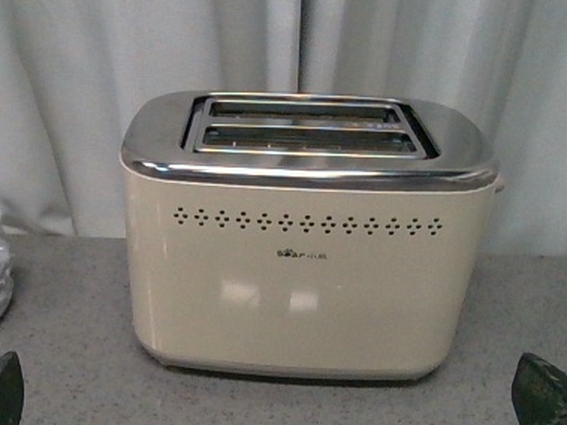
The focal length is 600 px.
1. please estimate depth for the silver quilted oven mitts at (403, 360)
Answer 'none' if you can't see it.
none
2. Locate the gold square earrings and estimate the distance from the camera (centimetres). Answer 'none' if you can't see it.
none
